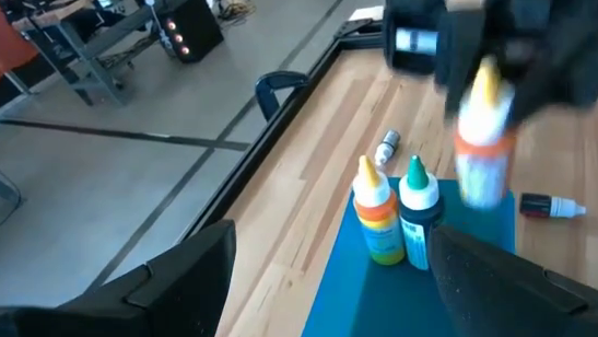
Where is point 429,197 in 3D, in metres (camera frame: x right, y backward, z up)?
(0.092, -0.247, -0.021)

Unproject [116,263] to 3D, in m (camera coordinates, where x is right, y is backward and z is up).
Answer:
(-0.899, -1.741, -0.466)

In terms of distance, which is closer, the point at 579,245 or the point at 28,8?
the point at 579,245

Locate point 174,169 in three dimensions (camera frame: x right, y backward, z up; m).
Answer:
(-0.762, -2.184, -0.005)

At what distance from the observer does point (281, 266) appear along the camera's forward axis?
1.179ft

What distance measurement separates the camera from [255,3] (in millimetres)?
4205

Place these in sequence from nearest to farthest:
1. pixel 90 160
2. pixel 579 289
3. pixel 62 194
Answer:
1. pixel 579 289
2. pixel 62 194
3. pixel 90 160

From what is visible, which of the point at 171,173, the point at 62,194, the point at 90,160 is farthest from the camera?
the point at 90,160

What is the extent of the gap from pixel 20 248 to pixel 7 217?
0.494 metres

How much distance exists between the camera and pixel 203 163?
213.1 cm

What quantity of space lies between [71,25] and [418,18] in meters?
3.462

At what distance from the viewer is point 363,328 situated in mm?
283

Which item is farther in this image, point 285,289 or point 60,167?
point 60,167

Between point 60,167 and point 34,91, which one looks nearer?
point 60,167

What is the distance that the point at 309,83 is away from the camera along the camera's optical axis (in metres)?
0.591

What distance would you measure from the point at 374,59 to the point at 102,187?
7.321 feet

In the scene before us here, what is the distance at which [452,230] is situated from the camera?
0.319 ft

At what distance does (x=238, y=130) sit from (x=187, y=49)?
1.515 metres

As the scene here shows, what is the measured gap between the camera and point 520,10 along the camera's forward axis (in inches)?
7.84

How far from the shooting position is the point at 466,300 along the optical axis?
0.086 m

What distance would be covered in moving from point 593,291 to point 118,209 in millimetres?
2297

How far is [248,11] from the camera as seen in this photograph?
410.3 centimetres

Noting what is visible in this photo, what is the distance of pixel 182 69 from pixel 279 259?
3.389m
